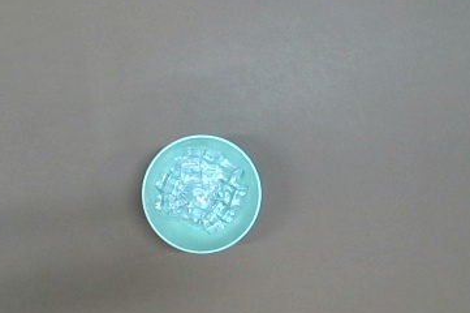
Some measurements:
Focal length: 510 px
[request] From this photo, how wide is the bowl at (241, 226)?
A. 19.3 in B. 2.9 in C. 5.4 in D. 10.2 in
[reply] C
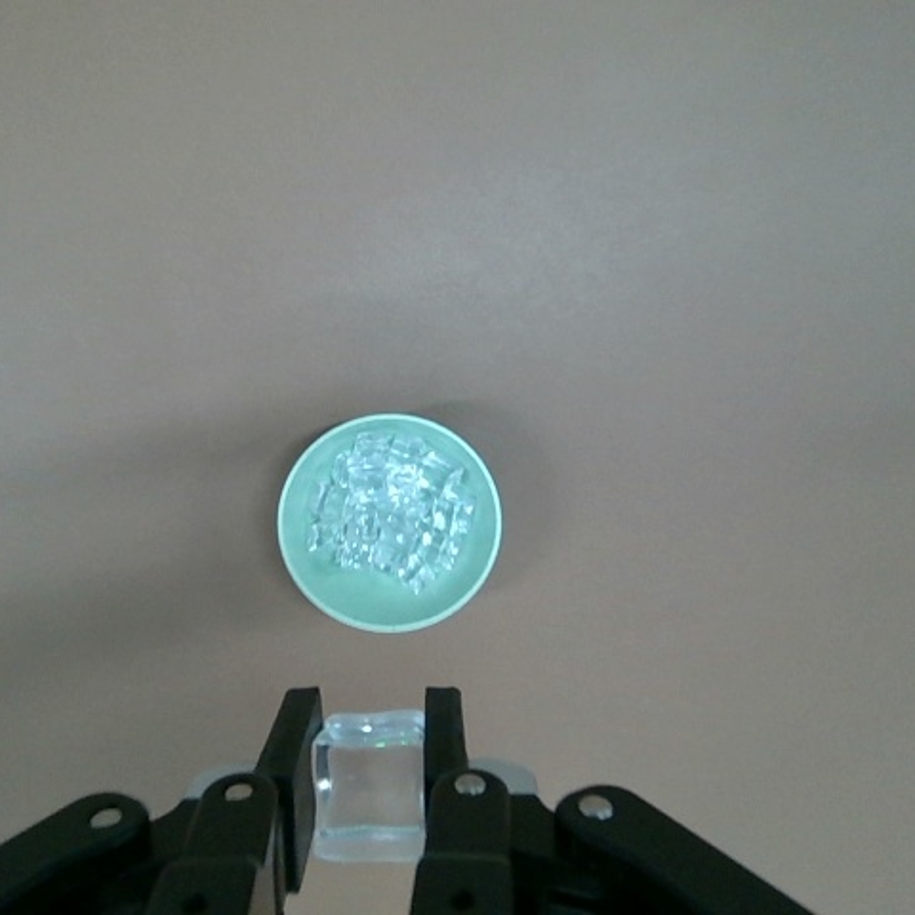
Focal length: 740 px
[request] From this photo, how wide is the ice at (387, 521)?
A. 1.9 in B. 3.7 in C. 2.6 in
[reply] B
